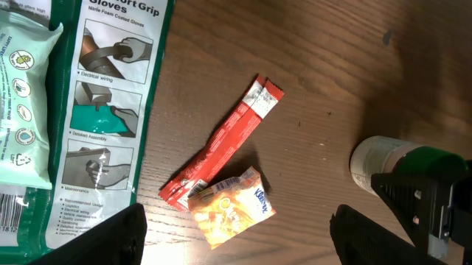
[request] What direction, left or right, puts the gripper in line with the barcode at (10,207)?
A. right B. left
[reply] B
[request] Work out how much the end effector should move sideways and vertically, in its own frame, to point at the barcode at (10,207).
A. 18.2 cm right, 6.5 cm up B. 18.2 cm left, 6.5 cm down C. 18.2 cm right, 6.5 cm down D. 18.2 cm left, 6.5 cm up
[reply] B
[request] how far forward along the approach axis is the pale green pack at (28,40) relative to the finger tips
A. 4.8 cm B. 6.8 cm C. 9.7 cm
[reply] C
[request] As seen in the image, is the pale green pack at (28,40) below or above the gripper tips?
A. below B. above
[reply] B
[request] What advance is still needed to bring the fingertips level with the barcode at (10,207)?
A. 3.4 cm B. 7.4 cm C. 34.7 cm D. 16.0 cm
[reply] B
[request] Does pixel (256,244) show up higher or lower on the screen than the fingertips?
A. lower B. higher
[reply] A
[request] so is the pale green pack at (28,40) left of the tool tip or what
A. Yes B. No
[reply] A
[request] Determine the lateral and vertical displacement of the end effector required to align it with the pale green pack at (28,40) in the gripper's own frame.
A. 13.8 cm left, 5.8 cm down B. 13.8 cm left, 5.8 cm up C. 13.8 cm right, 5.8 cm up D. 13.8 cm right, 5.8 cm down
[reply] B
